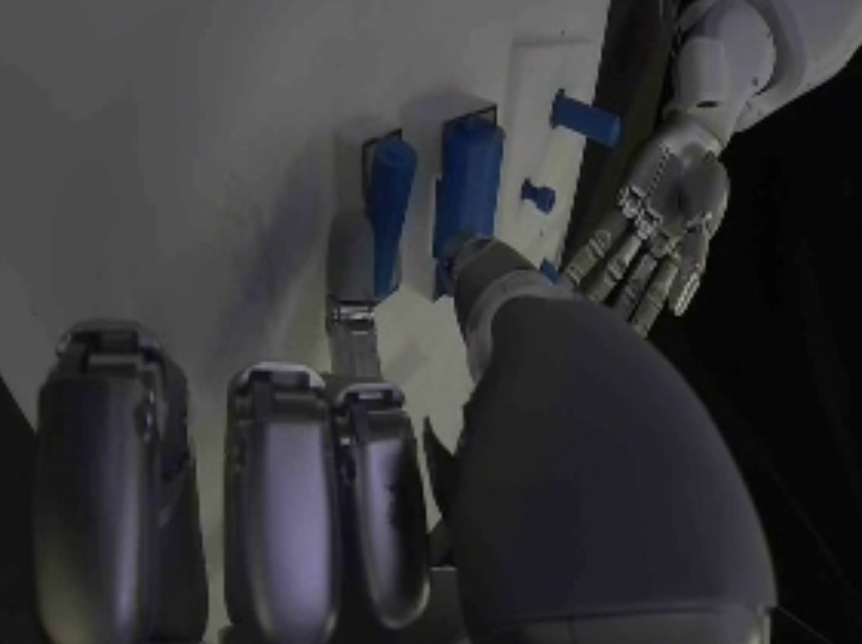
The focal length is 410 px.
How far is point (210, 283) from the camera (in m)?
0.117
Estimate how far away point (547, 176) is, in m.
0.292
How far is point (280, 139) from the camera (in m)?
0.119
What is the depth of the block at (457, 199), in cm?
17.0
